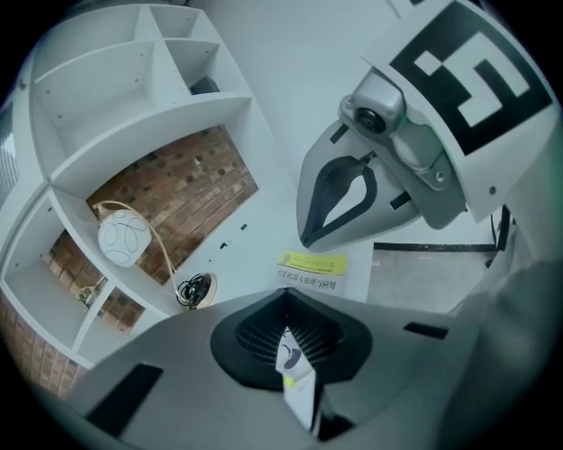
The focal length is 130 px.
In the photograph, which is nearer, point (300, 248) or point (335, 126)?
point (335, 126)

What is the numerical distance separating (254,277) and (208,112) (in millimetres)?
589

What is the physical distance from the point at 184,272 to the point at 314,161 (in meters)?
0.601

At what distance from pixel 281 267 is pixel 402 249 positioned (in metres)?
1.073

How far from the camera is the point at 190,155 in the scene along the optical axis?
51.2cm

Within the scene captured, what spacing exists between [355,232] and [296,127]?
2.383 ft

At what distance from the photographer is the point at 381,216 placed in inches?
2.97

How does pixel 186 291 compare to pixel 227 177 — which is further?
pixel 227 177

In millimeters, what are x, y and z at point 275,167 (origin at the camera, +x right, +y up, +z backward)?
(-42, 277, -630)

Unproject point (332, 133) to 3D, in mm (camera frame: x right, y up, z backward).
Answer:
(35, 67, -85)

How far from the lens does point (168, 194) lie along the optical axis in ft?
1.490

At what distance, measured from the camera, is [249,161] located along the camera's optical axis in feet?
2.216

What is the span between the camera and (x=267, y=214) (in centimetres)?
64.7

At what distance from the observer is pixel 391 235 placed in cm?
84.5

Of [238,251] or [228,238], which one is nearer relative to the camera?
[238,251]

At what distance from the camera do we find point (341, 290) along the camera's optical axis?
22.7 cm

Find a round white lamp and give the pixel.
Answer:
(124, 239)

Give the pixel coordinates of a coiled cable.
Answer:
[194,289]

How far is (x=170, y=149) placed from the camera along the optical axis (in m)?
0.434

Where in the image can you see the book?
(296, 388)
